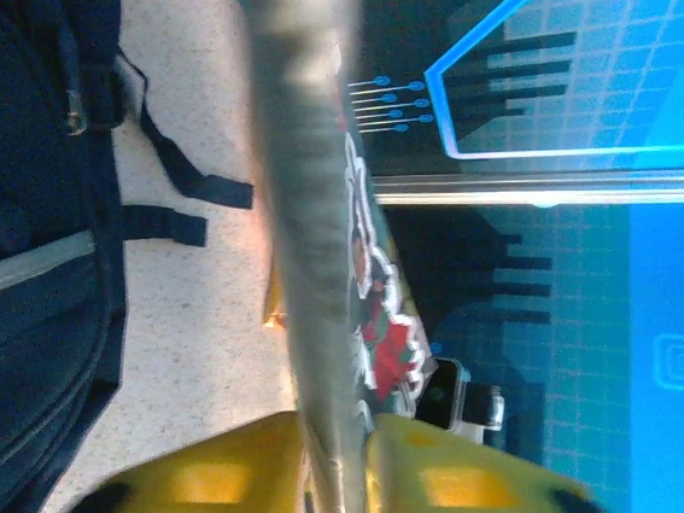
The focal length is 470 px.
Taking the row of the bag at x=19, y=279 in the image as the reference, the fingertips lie below it.
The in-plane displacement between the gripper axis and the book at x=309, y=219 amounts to 0.5 cm to the left and 4.3 cm up.
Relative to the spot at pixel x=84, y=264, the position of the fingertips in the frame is lower.
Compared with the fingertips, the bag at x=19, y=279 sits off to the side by 11.8 cm to the left.
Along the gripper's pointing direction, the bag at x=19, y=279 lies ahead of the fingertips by 8.1 cm.
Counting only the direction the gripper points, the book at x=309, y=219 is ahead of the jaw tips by 0.9 cm.
